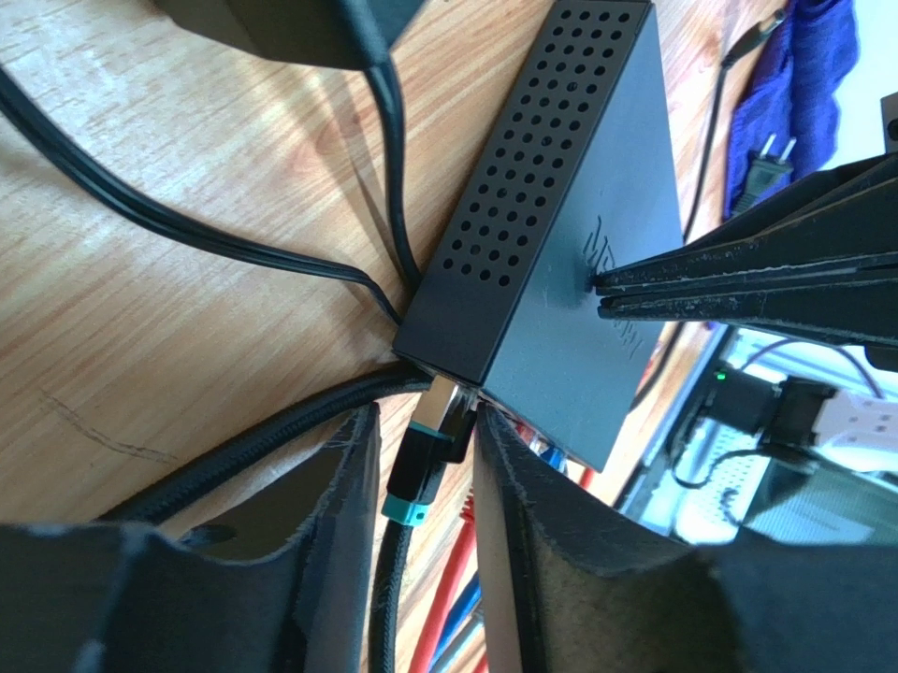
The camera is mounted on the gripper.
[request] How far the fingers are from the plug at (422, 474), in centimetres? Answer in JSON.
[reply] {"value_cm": 1.5}
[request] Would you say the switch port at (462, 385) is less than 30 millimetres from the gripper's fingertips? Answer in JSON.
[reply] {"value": true}
